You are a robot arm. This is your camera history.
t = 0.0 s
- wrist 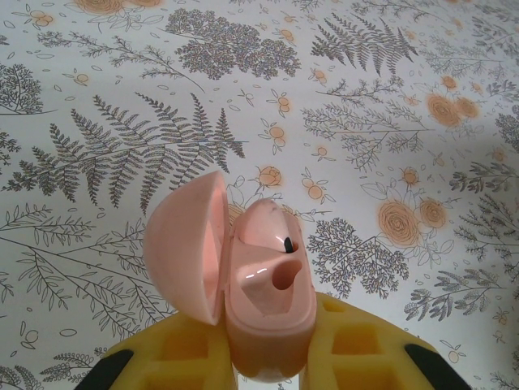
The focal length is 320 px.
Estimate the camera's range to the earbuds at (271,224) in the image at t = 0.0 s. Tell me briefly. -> 0.084 m, roughly.
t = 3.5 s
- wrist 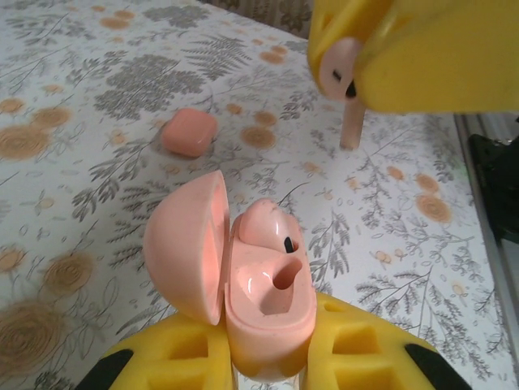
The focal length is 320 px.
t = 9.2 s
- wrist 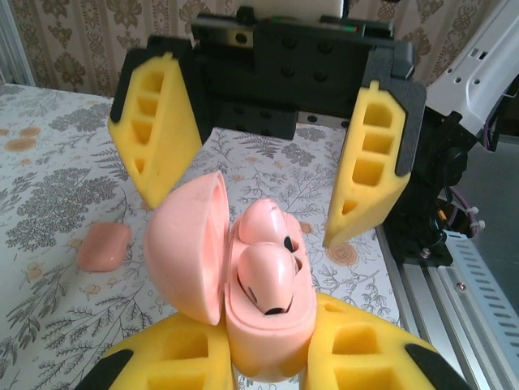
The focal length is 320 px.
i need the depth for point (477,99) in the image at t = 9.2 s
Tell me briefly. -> Close to 0.331 m.
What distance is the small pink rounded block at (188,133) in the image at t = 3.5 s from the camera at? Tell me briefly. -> Estimated at 0.299 m.
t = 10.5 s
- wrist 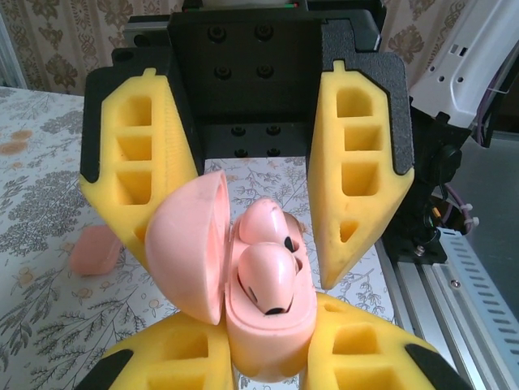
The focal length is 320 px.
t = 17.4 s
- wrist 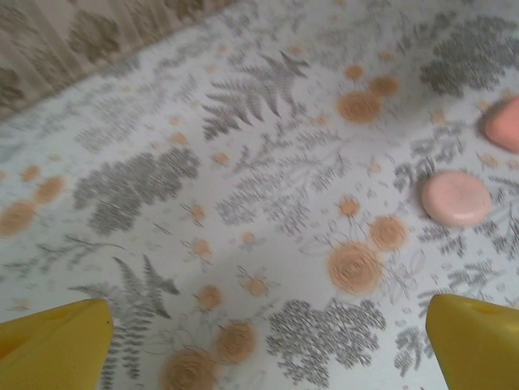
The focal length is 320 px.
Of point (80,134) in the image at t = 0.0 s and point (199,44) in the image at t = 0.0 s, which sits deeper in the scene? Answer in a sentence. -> Point (199,44) in the image at t = 0.0 s is the farther one.
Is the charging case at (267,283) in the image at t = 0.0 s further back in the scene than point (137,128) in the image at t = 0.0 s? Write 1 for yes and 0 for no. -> 0
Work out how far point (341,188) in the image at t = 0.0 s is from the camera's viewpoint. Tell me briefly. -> 0.265 m, roughly.
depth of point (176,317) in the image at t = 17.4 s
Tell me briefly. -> That's 0.245 m.
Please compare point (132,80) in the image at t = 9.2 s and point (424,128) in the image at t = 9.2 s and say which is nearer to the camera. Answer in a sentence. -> Point (132,80) in the image at t = 9.2 s is in front.
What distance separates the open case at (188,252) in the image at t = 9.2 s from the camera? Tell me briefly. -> Its depth is about 0.061 m.
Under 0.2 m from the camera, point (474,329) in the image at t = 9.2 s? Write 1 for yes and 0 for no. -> 0
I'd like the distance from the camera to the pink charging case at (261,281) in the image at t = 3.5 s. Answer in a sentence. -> The pink charging case at (261,281) in the image at t = 3.5 s sits about 0.076 m away.
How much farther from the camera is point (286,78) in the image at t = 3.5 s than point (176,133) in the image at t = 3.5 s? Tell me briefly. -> 0.169 m.
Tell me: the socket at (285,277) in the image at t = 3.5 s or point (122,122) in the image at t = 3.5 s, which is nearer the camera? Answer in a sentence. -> The socket at (285,277) in the image at t = 3.5 s is closest.
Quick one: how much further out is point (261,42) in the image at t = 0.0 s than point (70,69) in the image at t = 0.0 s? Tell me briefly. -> Depth difference is 0.076 m.
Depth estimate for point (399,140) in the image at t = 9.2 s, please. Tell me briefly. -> It's about 0.120 m away.
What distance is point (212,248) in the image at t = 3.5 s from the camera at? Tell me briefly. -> Depth: 0.068 m.
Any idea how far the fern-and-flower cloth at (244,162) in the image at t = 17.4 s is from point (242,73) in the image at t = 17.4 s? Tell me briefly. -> About 0.134 m, straight-line.
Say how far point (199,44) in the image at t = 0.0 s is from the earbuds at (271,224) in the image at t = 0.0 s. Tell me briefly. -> Close to 0.260 m.
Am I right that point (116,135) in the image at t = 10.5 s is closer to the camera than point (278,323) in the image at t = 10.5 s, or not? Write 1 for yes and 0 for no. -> 0
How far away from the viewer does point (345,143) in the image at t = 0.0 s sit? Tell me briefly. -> Maybe 0.288 m.
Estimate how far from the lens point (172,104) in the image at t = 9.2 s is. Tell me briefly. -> 0.141 m, roughly.
